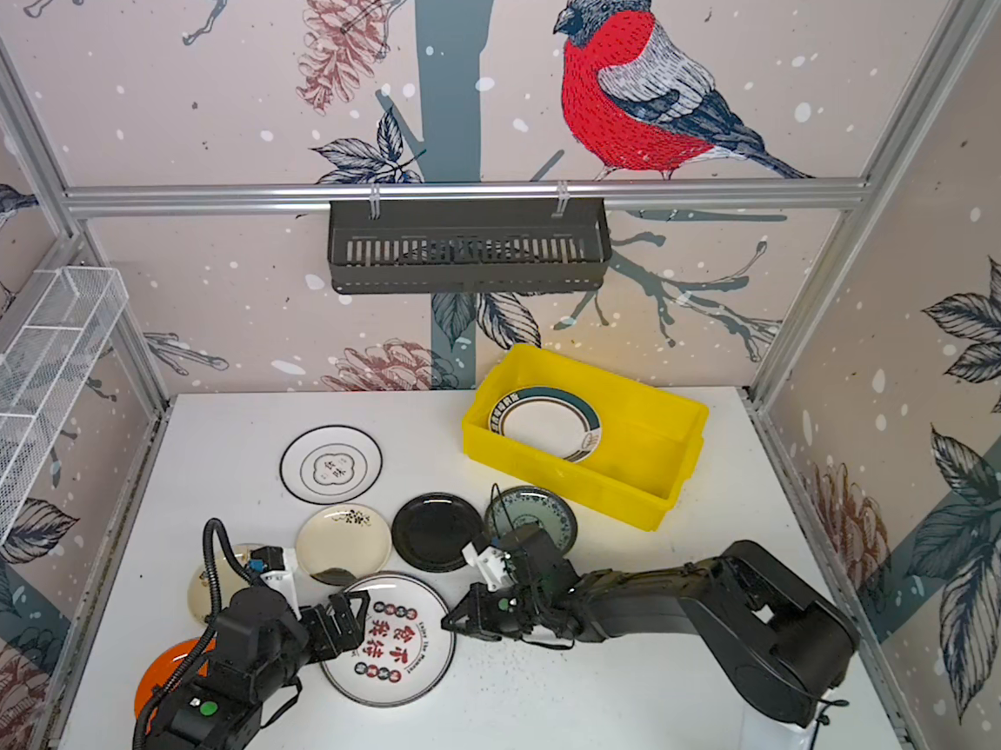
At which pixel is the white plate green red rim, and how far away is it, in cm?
(560, 421), 118.1 cm
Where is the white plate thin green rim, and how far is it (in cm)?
(323, 464), 113.9 cm
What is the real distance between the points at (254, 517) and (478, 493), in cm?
38.4
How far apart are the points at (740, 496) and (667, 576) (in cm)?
57.6
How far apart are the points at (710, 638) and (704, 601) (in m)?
0.037
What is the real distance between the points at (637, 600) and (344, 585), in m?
0.472
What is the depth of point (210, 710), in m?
0.591
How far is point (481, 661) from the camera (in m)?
0.901
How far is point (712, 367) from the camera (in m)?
1.236
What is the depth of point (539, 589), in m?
0.769
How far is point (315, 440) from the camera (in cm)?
116.3
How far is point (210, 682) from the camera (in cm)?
63.4
